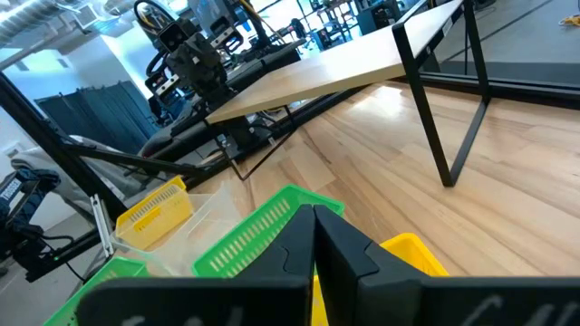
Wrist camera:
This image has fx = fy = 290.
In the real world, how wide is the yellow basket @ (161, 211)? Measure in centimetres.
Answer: 8.2 centimetres
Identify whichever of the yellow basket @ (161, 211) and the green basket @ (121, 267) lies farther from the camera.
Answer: the yellow basket
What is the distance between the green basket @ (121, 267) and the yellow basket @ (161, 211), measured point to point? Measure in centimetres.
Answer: 14.4 centimetres
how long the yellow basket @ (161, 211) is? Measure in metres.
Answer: 0.143 metres
